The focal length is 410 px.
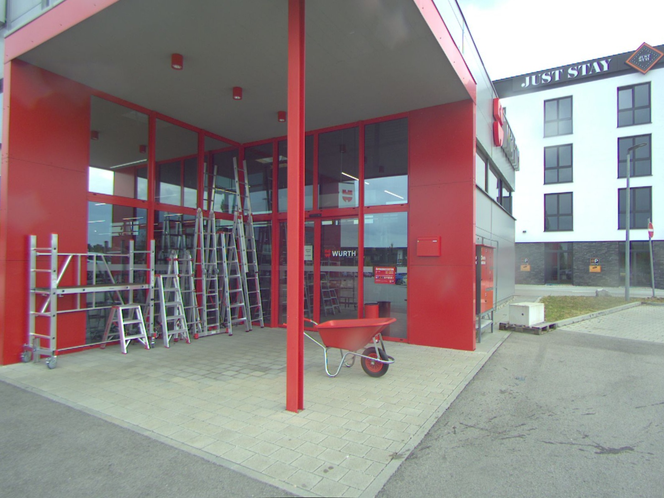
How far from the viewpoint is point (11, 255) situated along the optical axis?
17.5 ft

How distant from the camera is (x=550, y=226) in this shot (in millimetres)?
29313

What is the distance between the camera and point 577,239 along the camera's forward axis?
2838 centimetres

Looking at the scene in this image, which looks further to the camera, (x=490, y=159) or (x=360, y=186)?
(x=490, y=159)

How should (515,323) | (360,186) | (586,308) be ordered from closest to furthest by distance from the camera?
(360,186), (515,323), (586,308)

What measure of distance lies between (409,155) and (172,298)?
481 centimetres

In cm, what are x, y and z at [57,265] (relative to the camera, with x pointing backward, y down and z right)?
(-587, 23, -409)

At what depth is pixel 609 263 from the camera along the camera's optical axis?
2722 centimetres

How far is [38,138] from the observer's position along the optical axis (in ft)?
18.6

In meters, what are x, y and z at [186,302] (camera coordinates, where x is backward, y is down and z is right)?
(-7.81, 1.00, -2.82)

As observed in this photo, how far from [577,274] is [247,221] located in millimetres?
26834

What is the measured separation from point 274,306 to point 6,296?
4.75m

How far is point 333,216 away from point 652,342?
6216 mm

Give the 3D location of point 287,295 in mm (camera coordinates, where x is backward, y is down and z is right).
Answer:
(-3958, 435, -432)

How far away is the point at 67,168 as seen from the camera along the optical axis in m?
5.98

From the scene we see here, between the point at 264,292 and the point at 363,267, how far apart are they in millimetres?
3726

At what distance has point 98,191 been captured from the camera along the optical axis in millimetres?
6456

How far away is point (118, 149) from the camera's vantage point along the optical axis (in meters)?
10.0

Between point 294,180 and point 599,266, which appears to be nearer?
point 294,180

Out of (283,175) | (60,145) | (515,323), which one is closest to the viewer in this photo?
(283,175)

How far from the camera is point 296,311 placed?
13.1 ft

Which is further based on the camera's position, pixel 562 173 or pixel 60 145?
pixel 562 173

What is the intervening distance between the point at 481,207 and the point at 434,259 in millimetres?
5097
